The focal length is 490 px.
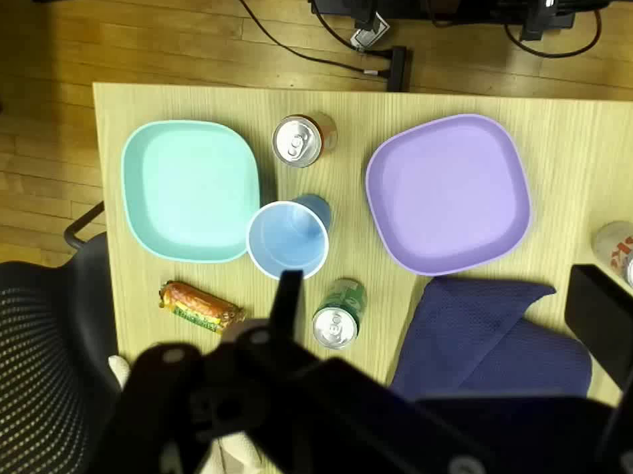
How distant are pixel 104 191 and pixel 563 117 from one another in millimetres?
601

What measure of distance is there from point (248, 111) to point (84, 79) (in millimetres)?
1042

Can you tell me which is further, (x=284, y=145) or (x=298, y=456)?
(x=284, y=145)

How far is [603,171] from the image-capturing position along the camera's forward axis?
0.555m

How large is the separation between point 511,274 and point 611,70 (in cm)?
86.7

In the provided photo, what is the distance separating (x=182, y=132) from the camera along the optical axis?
65.2 cm

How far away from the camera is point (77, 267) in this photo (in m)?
1.059

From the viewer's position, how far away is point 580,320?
0.148 m

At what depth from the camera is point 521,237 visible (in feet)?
1.877

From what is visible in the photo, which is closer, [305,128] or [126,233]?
[305,128]

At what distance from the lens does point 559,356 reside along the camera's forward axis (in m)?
0.588

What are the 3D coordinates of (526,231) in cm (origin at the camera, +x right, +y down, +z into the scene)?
(24.9, -0.6, 56.9)

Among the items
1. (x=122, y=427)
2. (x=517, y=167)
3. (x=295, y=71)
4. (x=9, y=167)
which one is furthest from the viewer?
(x=9, y=167)

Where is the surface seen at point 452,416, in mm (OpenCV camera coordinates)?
(25, 33, 89)

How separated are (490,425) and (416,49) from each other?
4.192 feet

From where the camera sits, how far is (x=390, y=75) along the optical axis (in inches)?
47.61

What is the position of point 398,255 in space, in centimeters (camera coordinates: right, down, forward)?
(10.4, 2.3, 62.0)

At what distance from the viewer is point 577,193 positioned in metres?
0.568

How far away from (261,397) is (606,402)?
66.6cm

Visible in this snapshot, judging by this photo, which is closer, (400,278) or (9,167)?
(400,278)

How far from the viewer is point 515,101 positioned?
56.2cm

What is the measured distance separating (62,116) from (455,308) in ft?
4.447

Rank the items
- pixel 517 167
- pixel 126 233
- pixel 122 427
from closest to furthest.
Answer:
pixel 122 427 < pixel 517 167 < pixel 126 233
